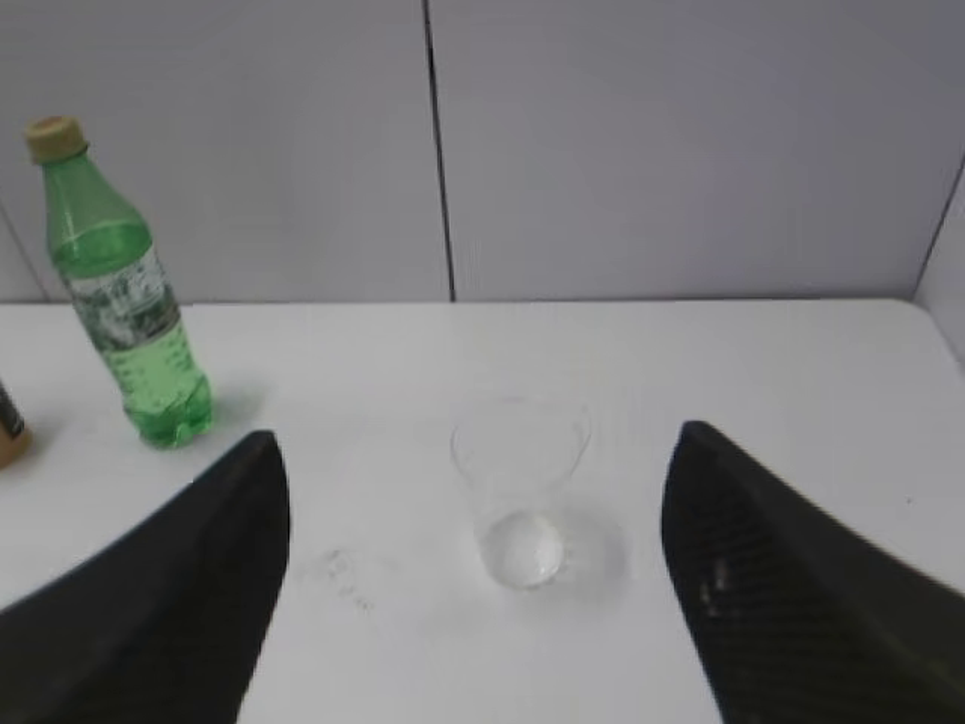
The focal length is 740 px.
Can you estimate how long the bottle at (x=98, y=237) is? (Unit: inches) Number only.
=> 9.2
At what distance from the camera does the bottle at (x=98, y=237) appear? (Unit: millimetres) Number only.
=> 454
